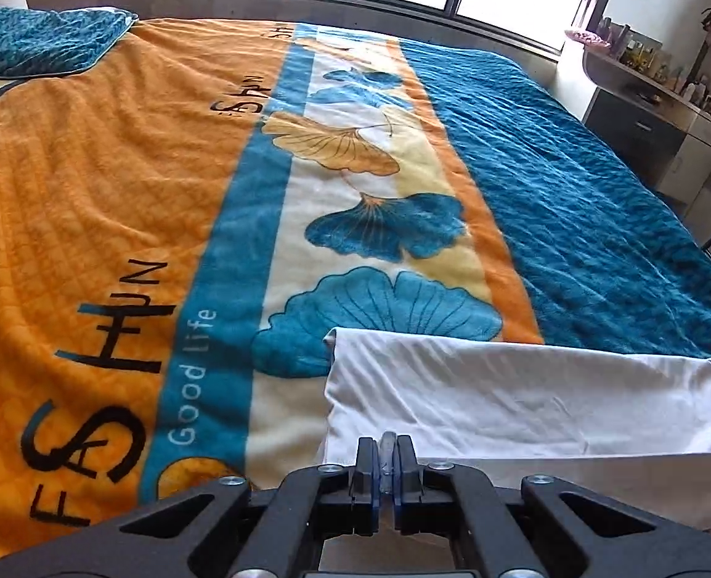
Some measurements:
Depth reading at pixel (710, 118)? Give it in centimetres.
Answer:
163.1 cm
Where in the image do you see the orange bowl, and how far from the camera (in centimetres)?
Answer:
orange bowl not visible
